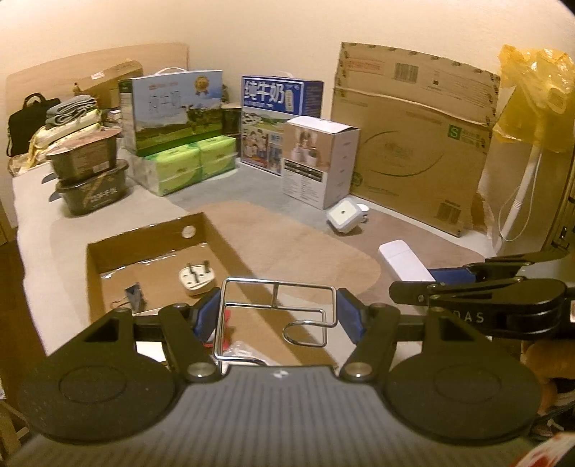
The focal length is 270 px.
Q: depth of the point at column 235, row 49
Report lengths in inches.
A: 54.8
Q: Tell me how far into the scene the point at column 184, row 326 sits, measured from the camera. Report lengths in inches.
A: 3.3
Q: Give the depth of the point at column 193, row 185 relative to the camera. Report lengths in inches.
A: 26.7
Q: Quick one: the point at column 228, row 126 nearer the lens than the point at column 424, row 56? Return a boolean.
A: False
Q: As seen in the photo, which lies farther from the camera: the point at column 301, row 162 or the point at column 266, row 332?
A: point at column 301, row 162
